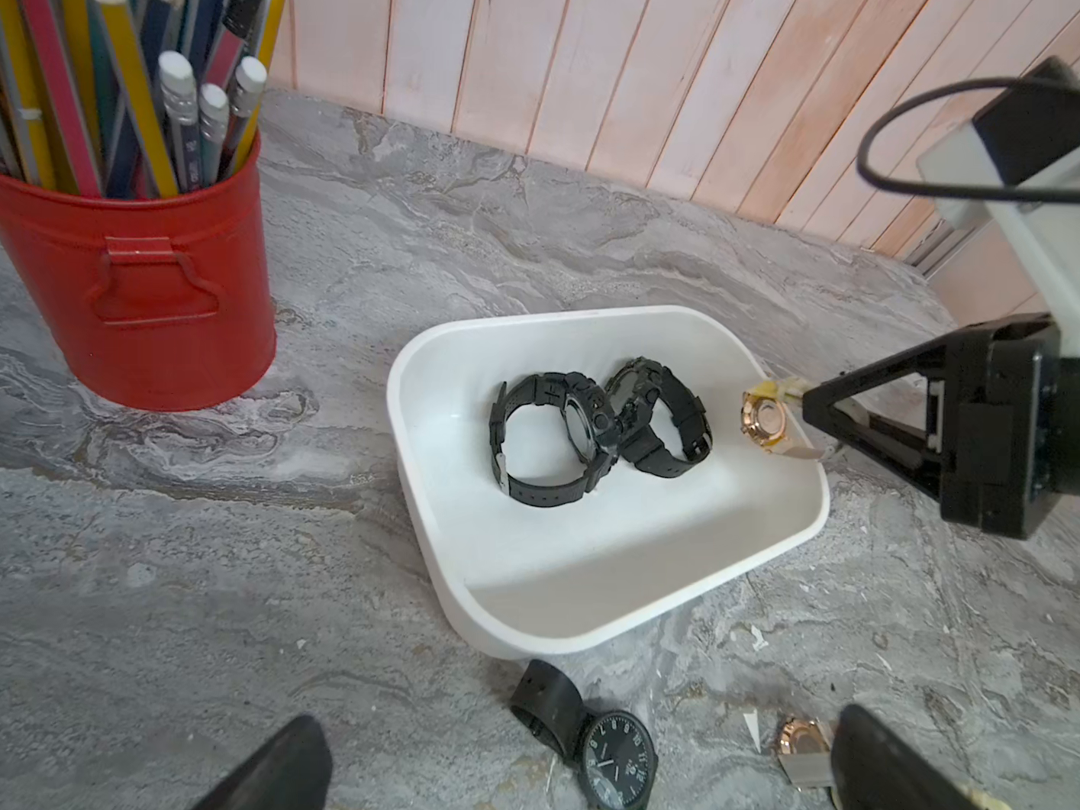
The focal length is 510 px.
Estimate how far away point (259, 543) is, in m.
0.237
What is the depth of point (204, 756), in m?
0.194
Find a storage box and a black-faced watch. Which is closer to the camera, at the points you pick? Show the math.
Storage box: pixel (573, 561), depth ≈ 28.8 cm
Black-faced watch: pixel (614, 757), depth ≈ 24.0 cm
Comparison: 24.0 < 28.8
Answer: black-faced watch
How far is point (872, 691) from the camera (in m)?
0.325
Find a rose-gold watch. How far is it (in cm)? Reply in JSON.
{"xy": [766, 424], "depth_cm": 29.1}
